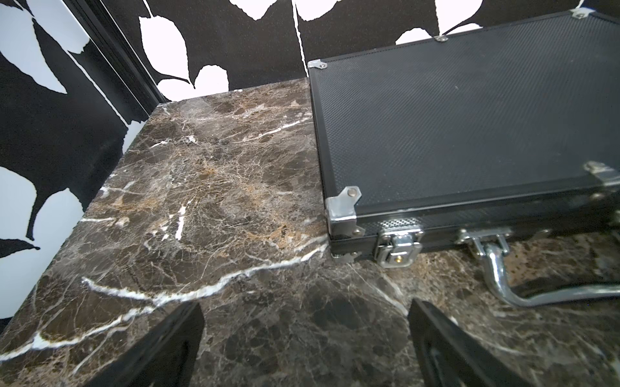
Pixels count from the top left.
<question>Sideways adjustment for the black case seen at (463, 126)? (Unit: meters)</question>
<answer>It's 0.114 m to the right.</answer>
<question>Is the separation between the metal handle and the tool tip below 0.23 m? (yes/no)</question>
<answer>Yes</answer>
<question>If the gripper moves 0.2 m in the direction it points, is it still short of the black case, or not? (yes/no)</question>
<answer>No</answer>
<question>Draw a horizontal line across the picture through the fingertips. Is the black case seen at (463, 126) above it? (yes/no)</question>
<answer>Yes.</answer>
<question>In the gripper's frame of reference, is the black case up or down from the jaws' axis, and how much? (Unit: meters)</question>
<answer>Estimate: 0.055 m up.</answer>
